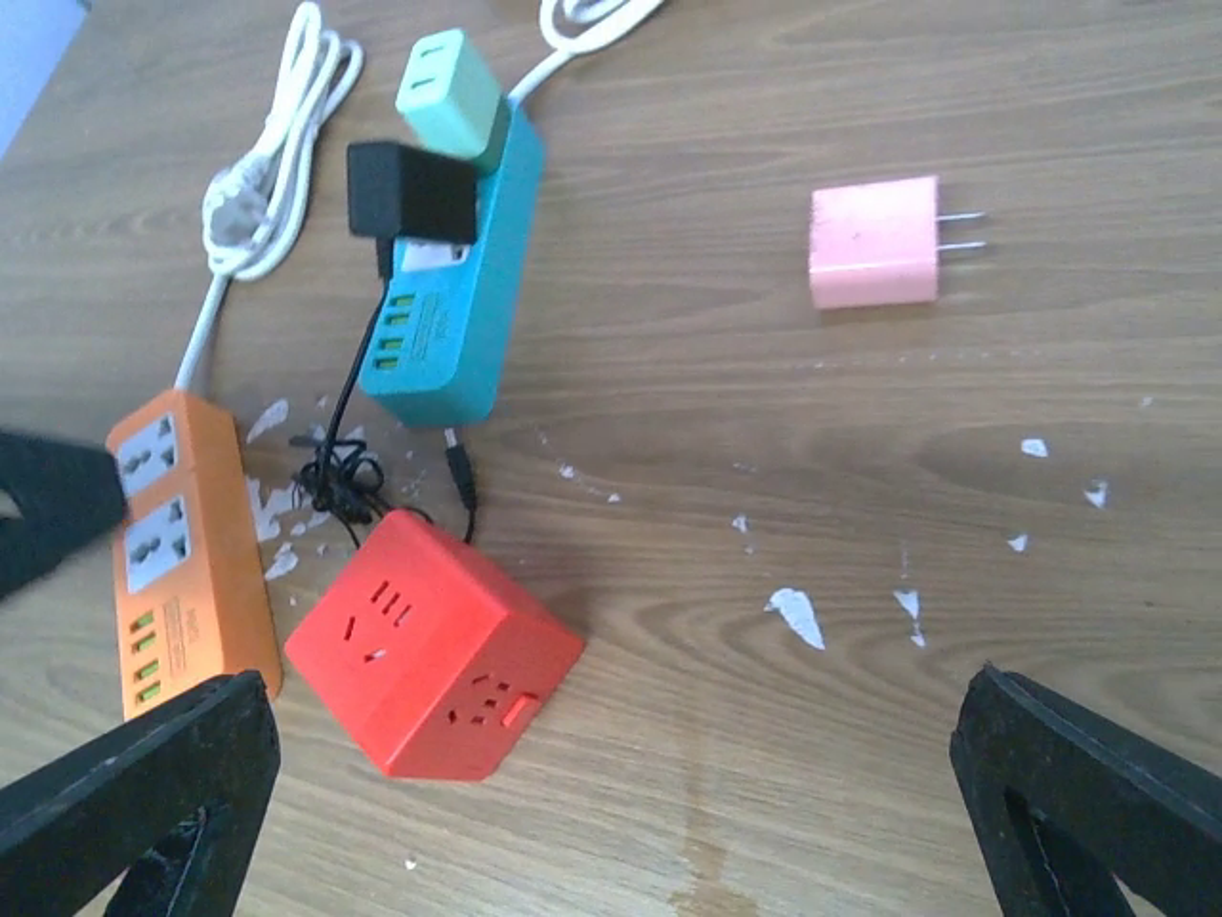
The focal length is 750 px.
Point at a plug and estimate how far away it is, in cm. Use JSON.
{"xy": [875, 247], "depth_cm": 25.3}
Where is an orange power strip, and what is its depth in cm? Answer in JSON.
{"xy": [193, 606], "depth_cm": 29.5}
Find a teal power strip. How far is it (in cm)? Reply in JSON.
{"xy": [434, 362], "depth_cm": 30.1}
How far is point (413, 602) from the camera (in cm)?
22.4
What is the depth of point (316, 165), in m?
0.440
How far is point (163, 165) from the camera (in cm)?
50.8
